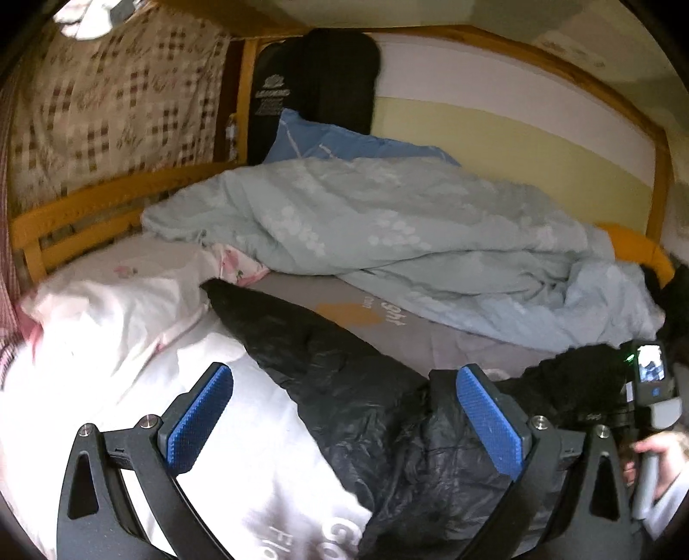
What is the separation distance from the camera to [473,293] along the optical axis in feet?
1.72

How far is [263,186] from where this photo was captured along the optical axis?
606mm

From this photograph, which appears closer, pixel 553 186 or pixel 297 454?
pixel 297 454

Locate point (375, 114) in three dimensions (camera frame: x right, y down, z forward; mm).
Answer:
(122, -639, 839)

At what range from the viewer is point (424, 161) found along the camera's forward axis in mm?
647

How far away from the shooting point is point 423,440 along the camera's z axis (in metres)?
0.24

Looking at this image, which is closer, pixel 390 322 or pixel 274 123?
pixel 390 322

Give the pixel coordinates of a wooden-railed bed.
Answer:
(78, 207)

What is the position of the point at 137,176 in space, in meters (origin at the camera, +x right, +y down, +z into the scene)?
(-0.592, -0.314, 0.542)

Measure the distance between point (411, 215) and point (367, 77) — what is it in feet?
2.07

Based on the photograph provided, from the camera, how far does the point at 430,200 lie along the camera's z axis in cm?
57.6

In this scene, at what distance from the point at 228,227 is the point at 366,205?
0.33 m

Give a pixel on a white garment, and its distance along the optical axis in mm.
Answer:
[259,452], 240 mm

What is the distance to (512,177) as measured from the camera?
784mm

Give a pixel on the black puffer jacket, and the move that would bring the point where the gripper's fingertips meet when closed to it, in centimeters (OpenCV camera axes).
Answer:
(345,388), offset (0.3, 8.6, 16.6)

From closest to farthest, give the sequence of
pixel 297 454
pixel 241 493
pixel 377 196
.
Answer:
pixel 241 493
pixel 297 454
pixel 377 196

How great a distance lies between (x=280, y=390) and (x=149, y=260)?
1.307 ft

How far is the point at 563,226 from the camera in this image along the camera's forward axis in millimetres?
533

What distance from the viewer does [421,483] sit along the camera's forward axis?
0.653 feet

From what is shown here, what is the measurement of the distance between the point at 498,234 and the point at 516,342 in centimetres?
25.1
